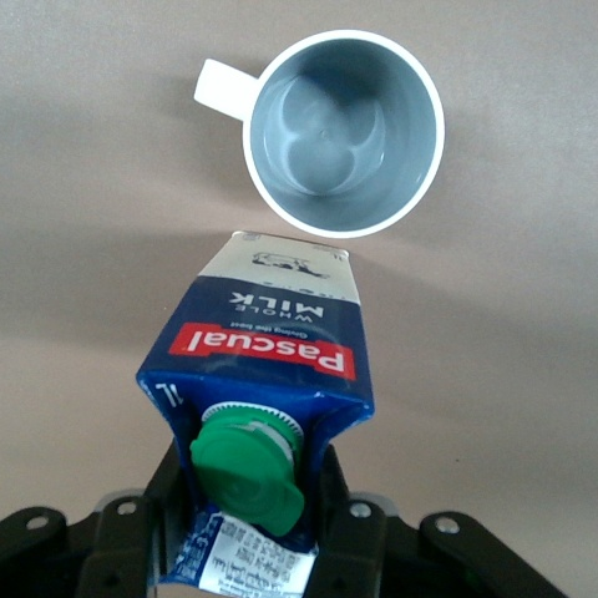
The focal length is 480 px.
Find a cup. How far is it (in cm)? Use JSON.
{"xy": [344, 123], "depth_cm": 28.5}
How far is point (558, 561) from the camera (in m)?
0.40
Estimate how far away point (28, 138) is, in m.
0.29
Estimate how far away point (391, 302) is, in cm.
32.4
